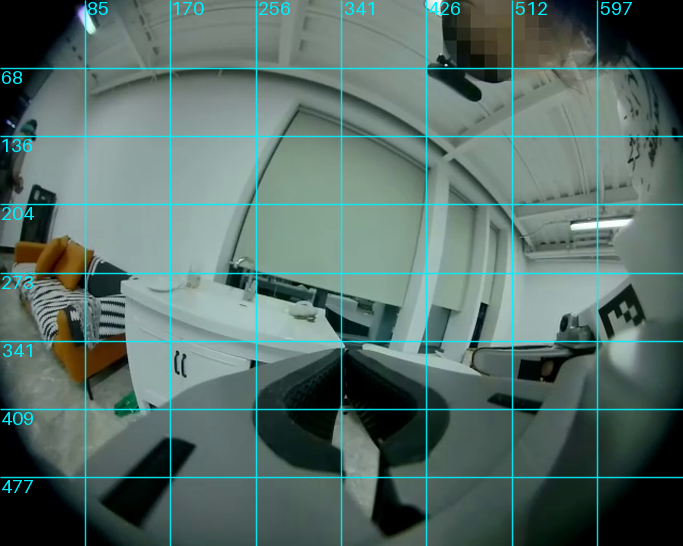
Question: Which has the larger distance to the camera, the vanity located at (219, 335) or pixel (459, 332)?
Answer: pixel (459, 332)

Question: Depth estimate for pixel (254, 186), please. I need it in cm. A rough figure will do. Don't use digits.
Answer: one hundred five centimetres

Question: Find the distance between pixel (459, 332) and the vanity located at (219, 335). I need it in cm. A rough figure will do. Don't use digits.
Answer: two hundred forty-three centimetres

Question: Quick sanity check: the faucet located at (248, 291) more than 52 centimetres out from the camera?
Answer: yes

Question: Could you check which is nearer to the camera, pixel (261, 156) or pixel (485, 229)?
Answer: pixel (261, 156)

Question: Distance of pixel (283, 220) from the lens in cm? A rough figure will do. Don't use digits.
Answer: one hundred sixteen centimetres

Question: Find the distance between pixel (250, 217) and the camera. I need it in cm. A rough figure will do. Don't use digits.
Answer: one hundred eight centimetres

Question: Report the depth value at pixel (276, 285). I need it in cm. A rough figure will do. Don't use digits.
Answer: one hundred sixty-seven centimetres

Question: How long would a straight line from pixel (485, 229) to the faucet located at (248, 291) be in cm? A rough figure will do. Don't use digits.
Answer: two hundred seventy-four centimetres

